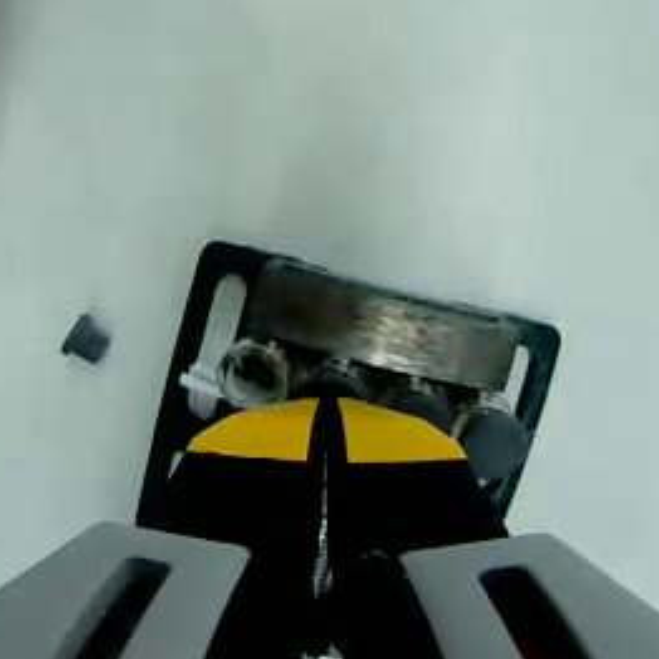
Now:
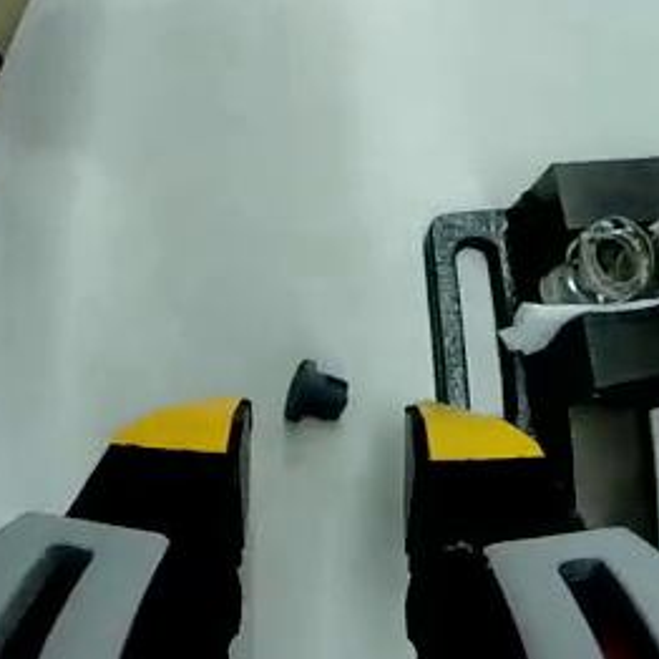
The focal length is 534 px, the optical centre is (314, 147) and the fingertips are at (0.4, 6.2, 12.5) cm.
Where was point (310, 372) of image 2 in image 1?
[87, 324]
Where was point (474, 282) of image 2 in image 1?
[224, 304]
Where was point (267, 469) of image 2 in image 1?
[53, 377]
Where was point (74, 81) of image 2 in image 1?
[17, 13]
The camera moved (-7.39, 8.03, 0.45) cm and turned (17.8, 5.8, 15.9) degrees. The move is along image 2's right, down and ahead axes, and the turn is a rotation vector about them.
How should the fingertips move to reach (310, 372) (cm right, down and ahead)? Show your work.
Same point in image 1: (87, 324)
Lens distortion: too large to triangulate
Estimated depth ≈ 13.6 cm
Right of the camera ≈ -0.1 cm
Down from the camera ≈ 6.1 cm
From the fingertips = (right, down, depth) − fingertips = (-0.1, 6.1, 13.6) − (0.4, 6.2, 12.5) = (-0.5, -0.1, 1.1) cm
Between the fingers? maybe
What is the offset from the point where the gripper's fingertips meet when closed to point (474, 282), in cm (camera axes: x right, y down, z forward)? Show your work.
Same point in image 1: (224, 304)
Lens distortion: small
Without the rotation = (224, 304) rotated by (-17.8, -5.8, -15.9) degrees = (229, 546)
Shift in y = 546 − 282 = 264 px
Pixels from centre = 546 − 147 = 399 px
Depth = (focal length × move down − pixels from centre × move ahead) ÷ shift = (534 × 8.03 − 399 × 0.45) ÷ 264 = (4288.02 − 179.55) ÷ 264 = 4108.47 ÷ 264 = 15.6 cm
Right of the camera ≈ 4.9 cm
Down from the camera ≈ 4.2 cm
From the fingertips = (right, down, depth) − fingertips = (4.9, 4.2, 15.6) − (0.4, 6.2, 12.5) = (4.5, -2.0, 3.1) cm
Between the fingers? no
